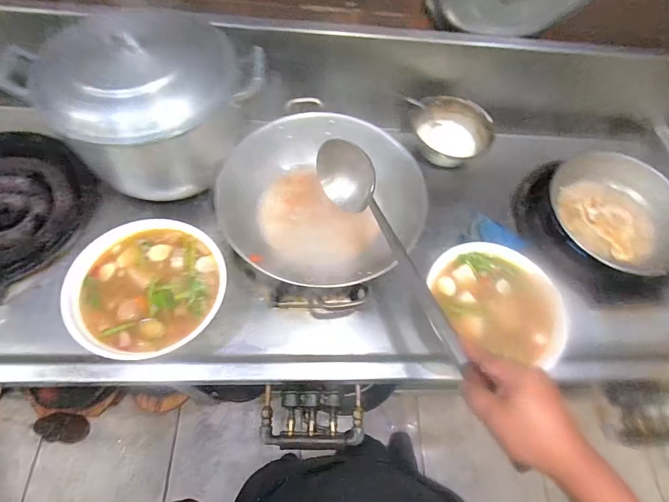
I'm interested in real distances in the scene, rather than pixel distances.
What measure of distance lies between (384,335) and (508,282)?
0.228 m

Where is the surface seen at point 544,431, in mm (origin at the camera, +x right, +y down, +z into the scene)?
(183, 157, 331)

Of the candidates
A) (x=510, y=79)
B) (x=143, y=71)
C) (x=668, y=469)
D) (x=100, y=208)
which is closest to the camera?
(x=143, y=71)

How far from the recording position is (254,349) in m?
0.667

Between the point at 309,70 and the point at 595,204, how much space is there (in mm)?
678

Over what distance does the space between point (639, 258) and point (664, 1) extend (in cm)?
55.1

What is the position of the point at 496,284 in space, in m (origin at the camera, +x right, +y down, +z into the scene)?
(0.275, 0.057, 0.644)

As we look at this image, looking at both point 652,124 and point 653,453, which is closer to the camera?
point 652,124

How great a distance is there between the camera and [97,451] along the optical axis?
1.203 metres

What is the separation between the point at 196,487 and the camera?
1.193 metres

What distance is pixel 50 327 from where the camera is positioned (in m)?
0.647

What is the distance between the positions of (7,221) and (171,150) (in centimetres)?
35.8

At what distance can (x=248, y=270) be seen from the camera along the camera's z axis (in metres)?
0.665

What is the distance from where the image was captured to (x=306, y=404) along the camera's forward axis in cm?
64.6

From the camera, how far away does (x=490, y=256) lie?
659mm

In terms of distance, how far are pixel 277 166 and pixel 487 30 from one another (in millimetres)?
503

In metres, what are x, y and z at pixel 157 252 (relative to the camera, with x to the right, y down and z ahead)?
(-0.279, 0.002, 0.600)

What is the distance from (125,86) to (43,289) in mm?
377

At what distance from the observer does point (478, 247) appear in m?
0.670

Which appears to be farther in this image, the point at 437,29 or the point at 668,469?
the point at 668,469

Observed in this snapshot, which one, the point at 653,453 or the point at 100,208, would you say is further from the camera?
the point at 653,453

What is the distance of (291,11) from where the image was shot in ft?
2.458

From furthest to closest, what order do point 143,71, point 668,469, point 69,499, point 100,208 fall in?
point 668,469, point 69,499, point 100,208, point 143,71
